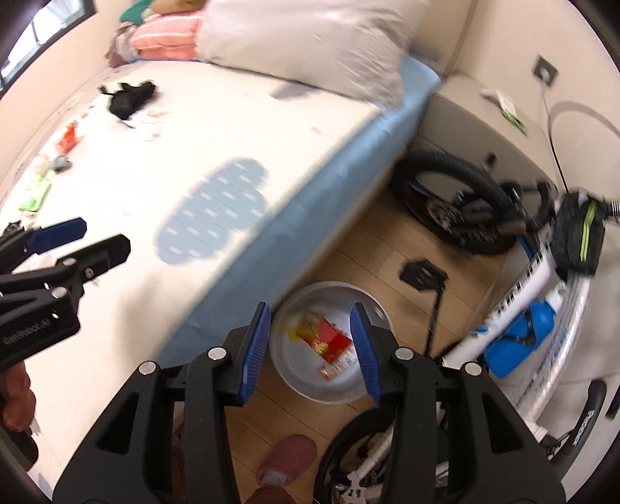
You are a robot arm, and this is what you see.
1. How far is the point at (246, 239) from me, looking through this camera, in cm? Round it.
23 centimetres
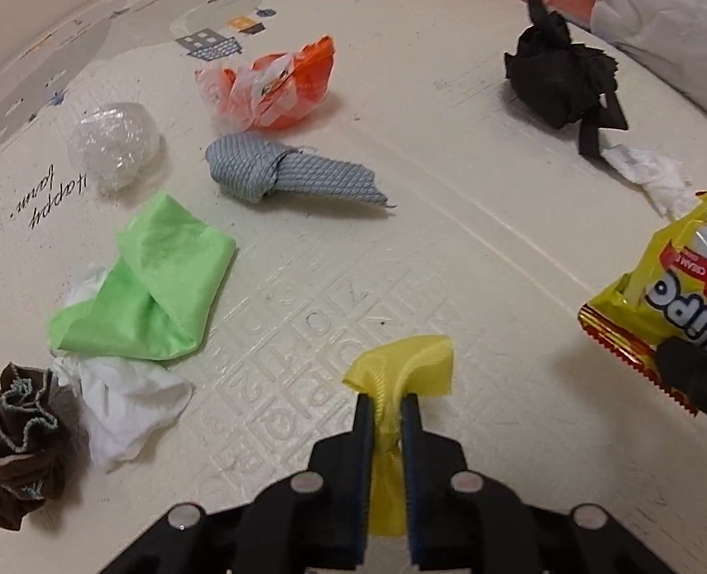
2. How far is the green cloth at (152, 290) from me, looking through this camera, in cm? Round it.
19 centimetres
